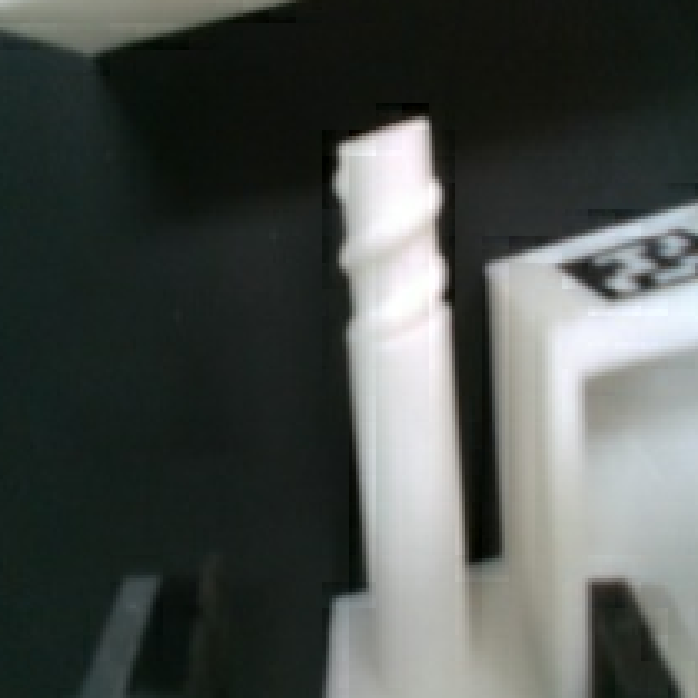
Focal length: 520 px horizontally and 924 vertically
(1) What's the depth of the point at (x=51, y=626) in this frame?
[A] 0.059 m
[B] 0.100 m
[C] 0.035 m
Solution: B
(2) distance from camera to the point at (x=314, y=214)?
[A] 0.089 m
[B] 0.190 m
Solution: A
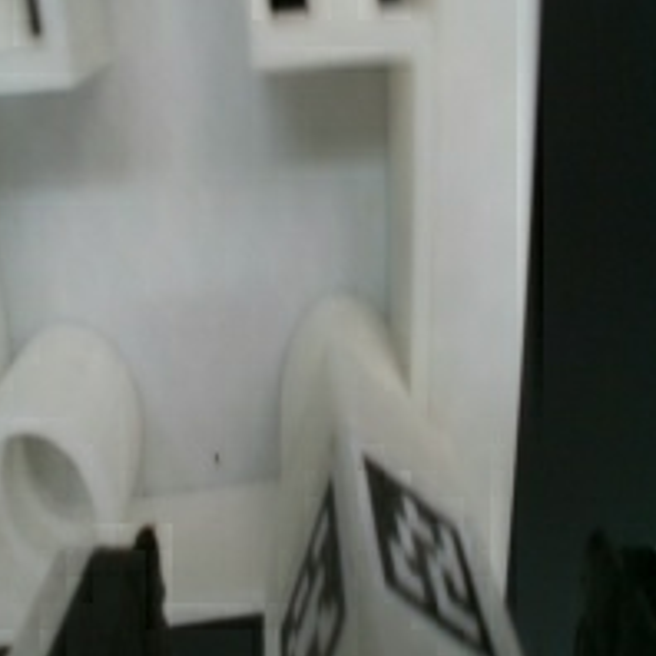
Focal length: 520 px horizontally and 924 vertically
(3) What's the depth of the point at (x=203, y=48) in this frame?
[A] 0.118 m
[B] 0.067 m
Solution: A
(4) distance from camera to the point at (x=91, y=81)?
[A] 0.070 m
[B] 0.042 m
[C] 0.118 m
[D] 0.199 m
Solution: C
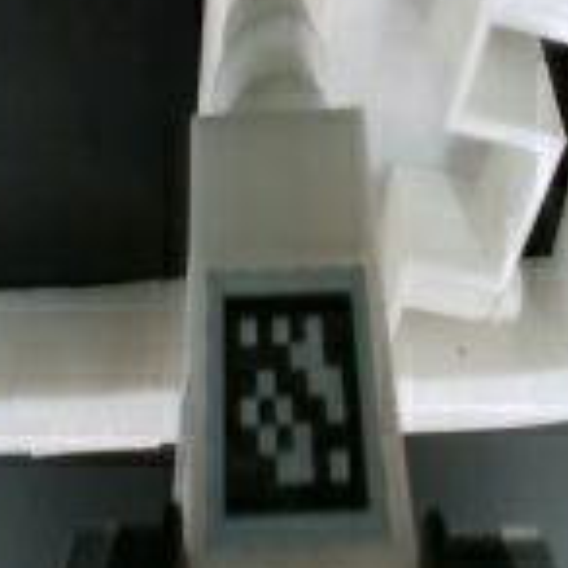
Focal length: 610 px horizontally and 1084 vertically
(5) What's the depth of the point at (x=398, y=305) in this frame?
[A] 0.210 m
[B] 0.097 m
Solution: A
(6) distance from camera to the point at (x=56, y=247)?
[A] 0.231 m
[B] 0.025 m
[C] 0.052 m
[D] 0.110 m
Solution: A
